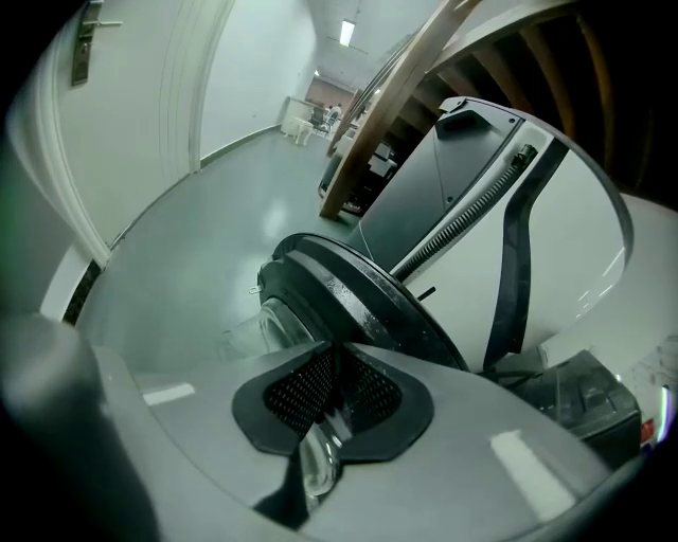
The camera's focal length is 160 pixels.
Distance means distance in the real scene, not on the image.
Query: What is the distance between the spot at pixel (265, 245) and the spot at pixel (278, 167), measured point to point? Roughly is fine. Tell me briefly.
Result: Looks like 117 cm.
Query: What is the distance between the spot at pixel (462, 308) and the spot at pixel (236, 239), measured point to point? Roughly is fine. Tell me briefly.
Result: Looks like 106 cm.
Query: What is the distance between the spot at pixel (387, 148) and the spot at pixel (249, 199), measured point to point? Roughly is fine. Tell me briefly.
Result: Looks like 117 cm.
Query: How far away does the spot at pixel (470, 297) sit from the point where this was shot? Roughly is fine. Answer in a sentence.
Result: I'd estimate 27 cm.
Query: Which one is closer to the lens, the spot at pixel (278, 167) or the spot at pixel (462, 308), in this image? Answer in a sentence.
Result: Pretty sure it's the spot at pixel (462, 308).
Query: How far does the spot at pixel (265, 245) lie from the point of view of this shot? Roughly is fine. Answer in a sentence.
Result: That's 92 cm.
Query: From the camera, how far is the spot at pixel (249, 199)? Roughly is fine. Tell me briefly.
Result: Estimated at 108 cm.
